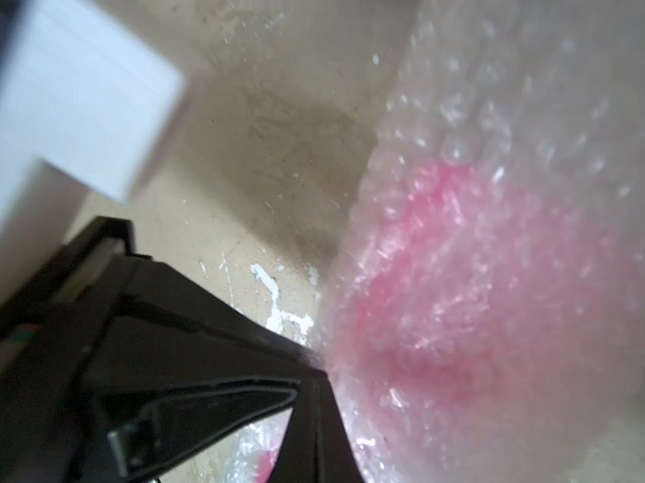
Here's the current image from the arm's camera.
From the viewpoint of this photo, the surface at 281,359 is 10.1 centimetres away.
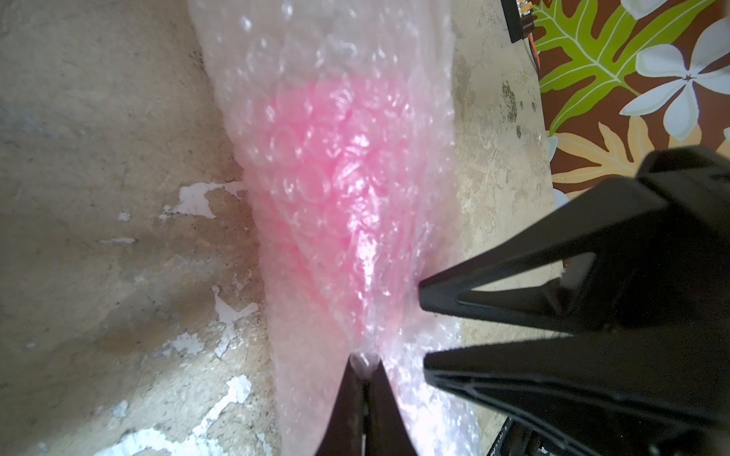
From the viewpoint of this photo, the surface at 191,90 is 12.5 centimetres away.
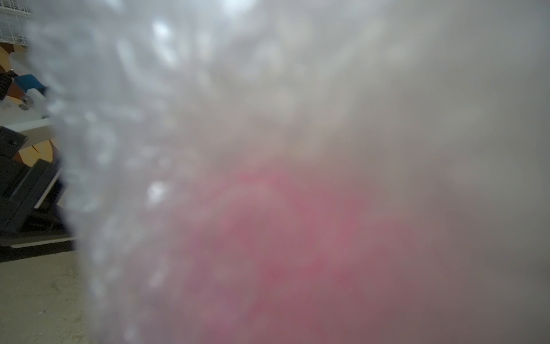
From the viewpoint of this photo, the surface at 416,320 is 8.8 centimetres away.
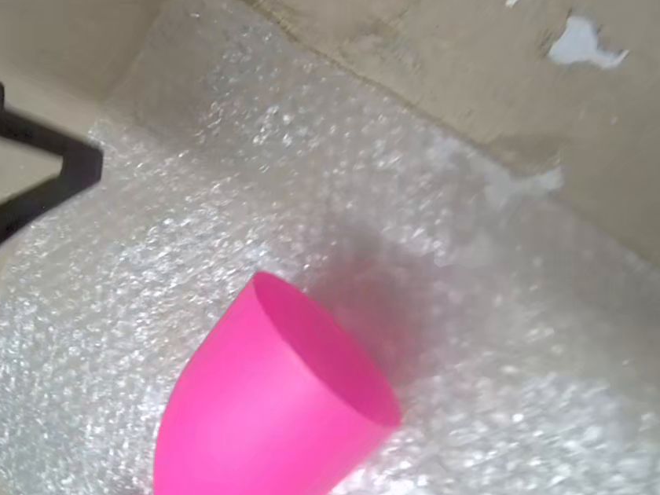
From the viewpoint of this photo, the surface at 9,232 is 18.8 centimetres away.
